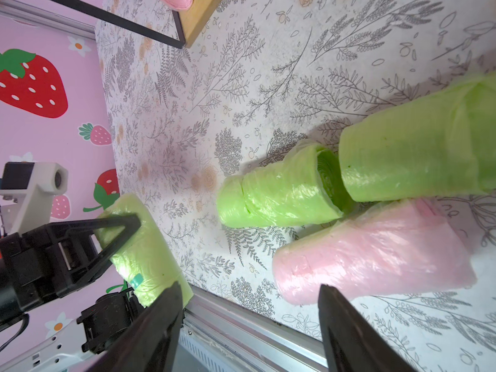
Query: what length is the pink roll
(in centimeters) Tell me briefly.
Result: 13.6 centimeters.
